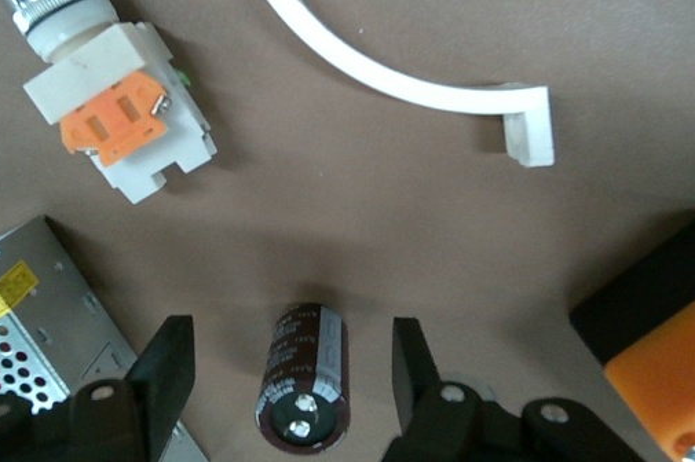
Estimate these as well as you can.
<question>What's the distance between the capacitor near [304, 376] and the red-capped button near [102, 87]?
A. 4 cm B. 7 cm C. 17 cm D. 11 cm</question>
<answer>D. 11 cm</answer>
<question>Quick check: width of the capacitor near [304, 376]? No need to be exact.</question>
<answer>3 cm</answer>
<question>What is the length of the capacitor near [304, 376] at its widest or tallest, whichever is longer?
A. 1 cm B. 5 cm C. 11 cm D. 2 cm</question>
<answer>B. 5 cm</answer>
